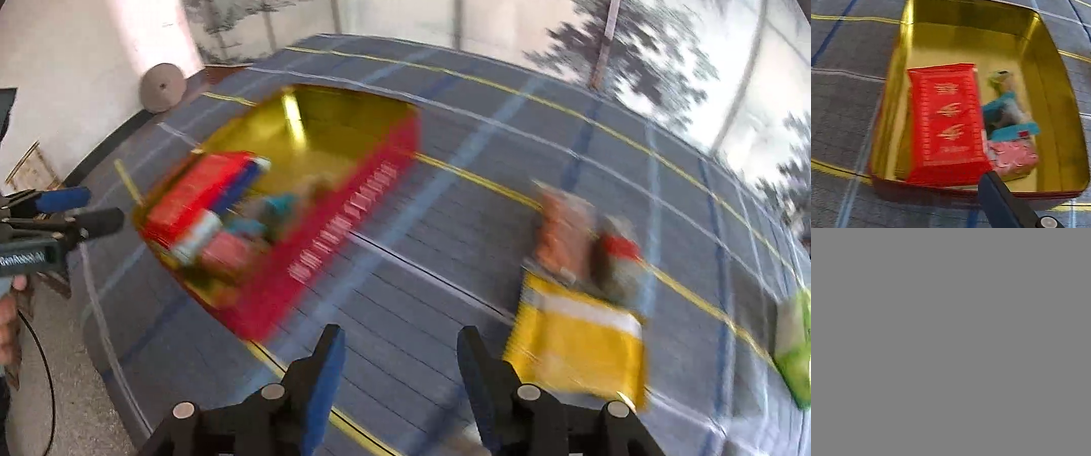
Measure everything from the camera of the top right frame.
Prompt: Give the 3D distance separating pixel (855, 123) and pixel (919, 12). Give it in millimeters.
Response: 169 millimeters

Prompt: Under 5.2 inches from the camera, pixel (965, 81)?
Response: No.

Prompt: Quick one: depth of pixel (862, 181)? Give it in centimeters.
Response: Roughly 18.9 centimeters.

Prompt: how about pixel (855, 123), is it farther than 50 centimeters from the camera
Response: No.

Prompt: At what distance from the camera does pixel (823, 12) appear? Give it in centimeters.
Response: Depth: 31.4 centimeters.

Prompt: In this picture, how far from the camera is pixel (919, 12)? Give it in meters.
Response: I'd estimate 0.293 meters.

